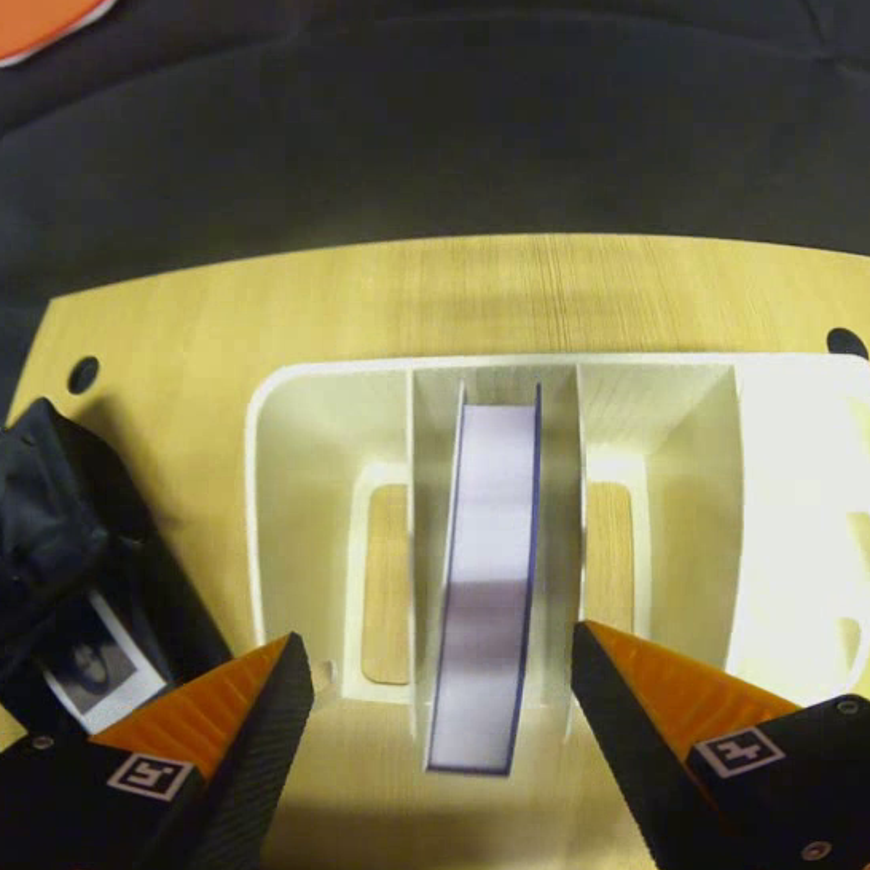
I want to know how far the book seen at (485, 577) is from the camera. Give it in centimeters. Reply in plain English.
In this image, the depth of the book seen at (485, 577) is roughly 16.4 centimeters.
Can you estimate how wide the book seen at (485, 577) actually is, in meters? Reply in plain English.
Side to side, the width of the book seen at (485, 577) is about 0.031 meters.
